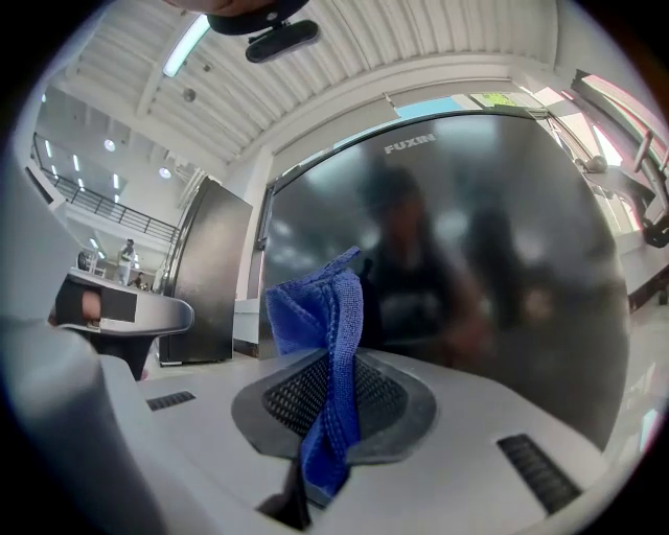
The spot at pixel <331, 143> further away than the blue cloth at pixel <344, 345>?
Yes
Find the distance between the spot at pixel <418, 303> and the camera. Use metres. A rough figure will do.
The spot at pixel <418, 303> sits about 0.10 metres away.
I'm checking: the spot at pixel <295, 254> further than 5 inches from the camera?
Yes
